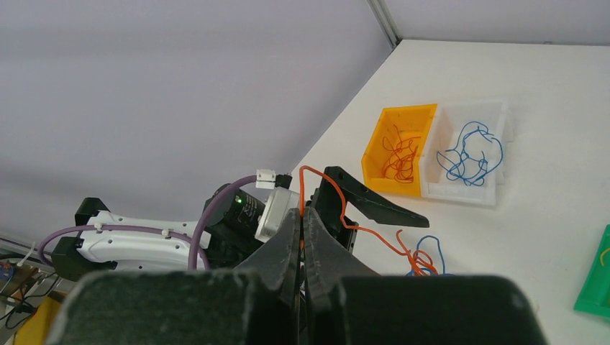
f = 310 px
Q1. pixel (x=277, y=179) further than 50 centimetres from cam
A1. no

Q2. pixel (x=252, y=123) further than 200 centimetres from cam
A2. no

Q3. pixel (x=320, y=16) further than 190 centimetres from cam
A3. no

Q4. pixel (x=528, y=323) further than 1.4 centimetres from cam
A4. yes

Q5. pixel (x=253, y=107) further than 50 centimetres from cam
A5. yes

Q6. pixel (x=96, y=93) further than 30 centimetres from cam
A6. yes

